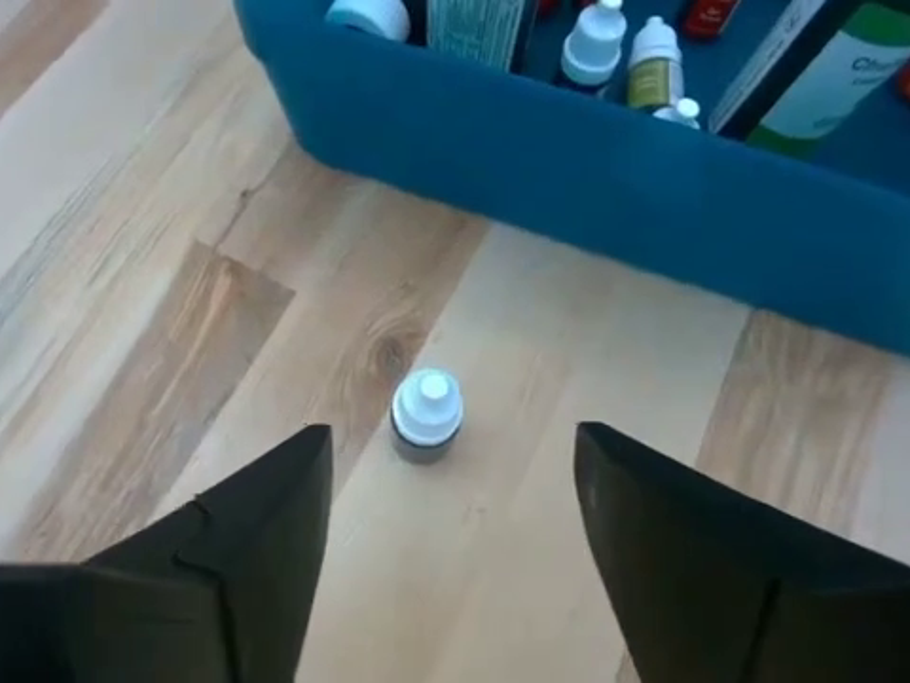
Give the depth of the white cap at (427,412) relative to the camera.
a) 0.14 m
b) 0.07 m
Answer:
a)
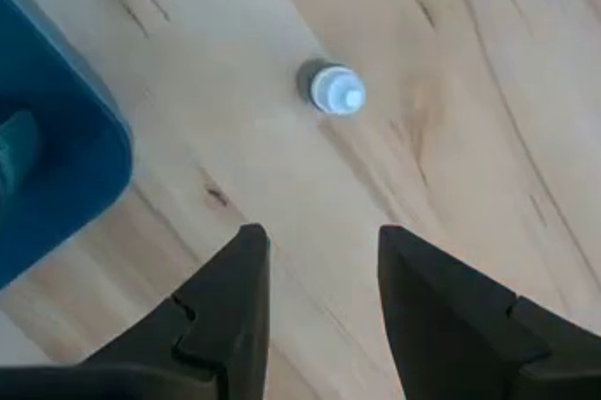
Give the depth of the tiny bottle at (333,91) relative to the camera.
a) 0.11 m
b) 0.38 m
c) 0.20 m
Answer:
c)
